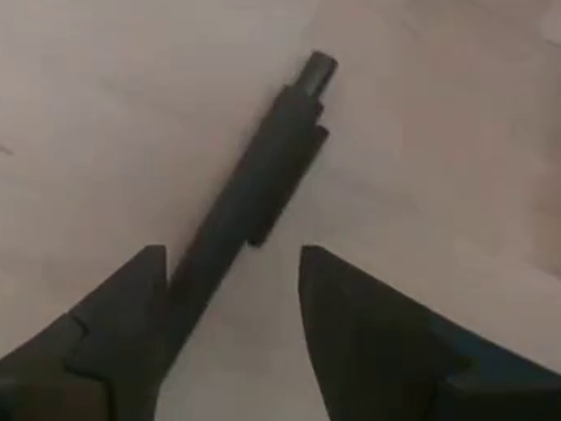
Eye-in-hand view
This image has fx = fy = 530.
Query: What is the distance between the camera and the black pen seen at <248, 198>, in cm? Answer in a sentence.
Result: Seen from the camera, the black pen seen at <248, 198> lies at a depth of 11.2 cm.
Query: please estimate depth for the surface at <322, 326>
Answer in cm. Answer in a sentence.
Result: The estimated depth of the surface at <322, 326> from the camera is 9.5 cm.
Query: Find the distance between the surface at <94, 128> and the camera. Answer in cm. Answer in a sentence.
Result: In this image, the depth of the surface at <94, 128> is roughly 11.0 cm.
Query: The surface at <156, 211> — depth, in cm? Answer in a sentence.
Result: The z-distance from the camera to the surface at <156, 211> is 11.4 cm.
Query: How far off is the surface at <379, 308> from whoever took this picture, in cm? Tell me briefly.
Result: The depth of the surface at <379, 308> is 7.8 cm.
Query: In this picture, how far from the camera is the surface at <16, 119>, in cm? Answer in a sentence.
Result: The camera is separated from the surface at <16, 119> by 10.7 cm.
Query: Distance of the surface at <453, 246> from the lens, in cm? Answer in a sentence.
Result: The image puts the surface at <453, 246> at a depth of 12.4 cm.
